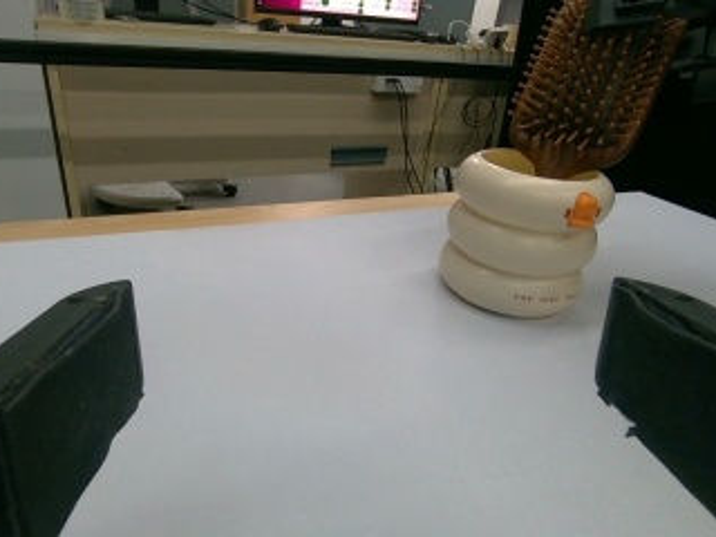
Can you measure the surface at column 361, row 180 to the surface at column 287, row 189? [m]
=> 0.53
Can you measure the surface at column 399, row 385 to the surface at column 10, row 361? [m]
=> 0.23
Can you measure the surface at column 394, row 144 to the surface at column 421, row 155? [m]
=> 0.11
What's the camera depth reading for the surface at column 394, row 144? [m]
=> 1.67
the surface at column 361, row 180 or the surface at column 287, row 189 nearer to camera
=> surface at column 361, row 180
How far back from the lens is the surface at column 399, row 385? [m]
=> 0.27
